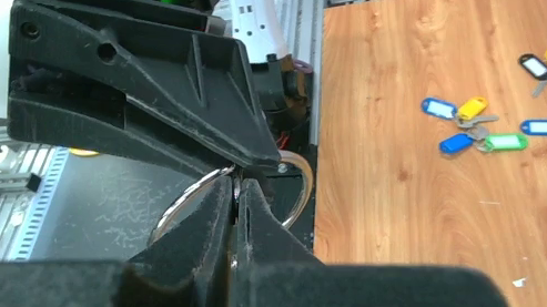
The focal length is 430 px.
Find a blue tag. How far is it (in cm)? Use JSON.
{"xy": [537, 126], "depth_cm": 53.8}
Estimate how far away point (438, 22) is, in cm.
68.5
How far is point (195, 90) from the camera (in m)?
0.18
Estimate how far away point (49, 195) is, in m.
0.76
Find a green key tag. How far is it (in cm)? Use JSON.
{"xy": [497, 141], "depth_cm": 54.2}
